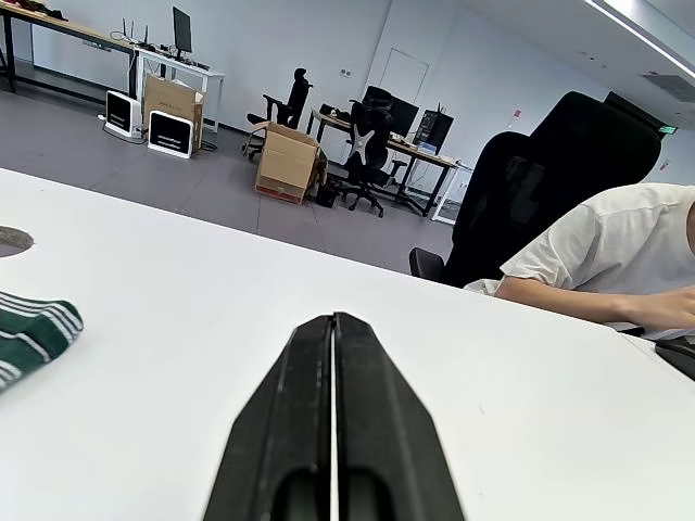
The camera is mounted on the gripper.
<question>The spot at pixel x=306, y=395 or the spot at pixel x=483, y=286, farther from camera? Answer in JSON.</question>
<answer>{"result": "spot at pixel x=483, y=286"}</answer>
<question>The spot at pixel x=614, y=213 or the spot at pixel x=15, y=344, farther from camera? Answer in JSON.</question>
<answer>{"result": "spot at pixel x=614, y=213"}</answer>
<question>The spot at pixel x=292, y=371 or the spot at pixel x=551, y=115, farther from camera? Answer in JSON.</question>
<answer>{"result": "spot at pixel x=551, y=115"}</answer>
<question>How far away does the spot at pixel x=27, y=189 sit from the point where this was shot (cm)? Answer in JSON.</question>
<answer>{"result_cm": 33.1}</answer>
